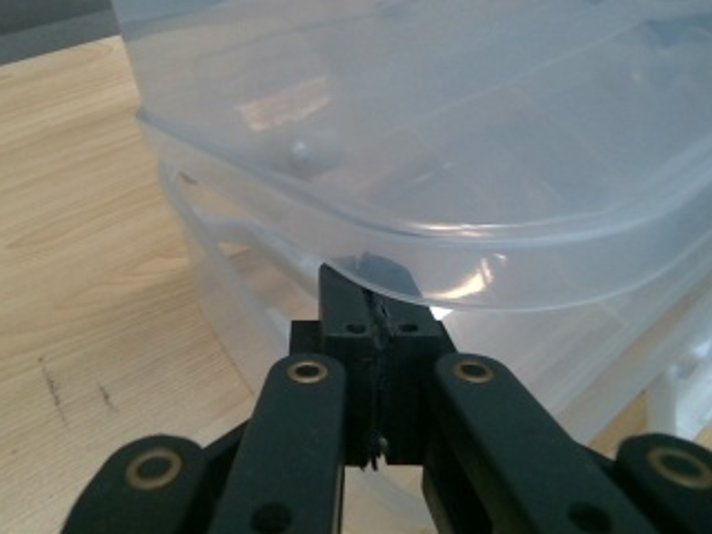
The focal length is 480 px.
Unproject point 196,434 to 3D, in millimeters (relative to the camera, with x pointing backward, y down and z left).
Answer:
(-230, 82, 78)

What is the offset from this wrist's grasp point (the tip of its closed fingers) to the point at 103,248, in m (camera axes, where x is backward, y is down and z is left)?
(-0.166, -0.019, 0.152)

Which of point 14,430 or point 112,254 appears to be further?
point 112,254

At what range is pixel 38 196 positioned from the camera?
29.3 cm

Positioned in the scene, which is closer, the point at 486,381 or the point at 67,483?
the point at 486,381

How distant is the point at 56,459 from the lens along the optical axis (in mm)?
211

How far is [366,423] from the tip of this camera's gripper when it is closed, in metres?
0.04

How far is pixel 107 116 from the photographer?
13.64 inches

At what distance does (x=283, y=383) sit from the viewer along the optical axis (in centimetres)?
6.9

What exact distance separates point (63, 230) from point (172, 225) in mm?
66

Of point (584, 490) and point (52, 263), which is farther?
point (52, 263)

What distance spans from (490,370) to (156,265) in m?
0.25

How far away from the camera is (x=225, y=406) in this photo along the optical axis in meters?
0.24

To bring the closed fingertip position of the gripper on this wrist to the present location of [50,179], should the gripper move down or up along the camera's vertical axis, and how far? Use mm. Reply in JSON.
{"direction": "up", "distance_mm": 66}

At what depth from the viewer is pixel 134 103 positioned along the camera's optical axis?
1.179ft

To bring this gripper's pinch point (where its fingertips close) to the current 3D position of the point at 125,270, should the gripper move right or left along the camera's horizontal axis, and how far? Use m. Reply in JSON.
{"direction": "left", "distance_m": 0.135}

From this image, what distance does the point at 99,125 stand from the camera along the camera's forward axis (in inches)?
13.38

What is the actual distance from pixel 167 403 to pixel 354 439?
18.7cm

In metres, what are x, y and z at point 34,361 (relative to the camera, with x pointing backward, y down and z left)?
(-0.234, 0.049, 0.166)

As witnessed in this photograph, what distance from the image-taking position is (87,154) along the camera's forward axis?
32.1cm

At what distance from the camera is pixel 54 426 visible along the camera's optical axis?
219 mm

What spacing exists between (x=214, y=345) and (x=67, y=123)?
0.21 m

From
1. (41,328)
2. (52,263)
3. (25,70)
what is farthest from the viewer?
(25,70)

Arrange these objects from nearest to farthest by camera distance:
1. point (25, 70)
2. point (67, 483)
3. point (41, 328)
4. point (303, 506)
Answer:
point (303, 506), point (67, 483), point (41, 328), point (25, 70)

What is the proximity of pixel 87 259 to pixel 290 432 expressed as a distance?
0.26 meters

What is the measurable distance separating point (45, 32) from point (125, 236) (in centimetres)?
146.7

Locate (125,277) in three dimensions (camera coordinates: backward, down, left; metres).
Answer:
(-0.272, 0.006, 0.135)
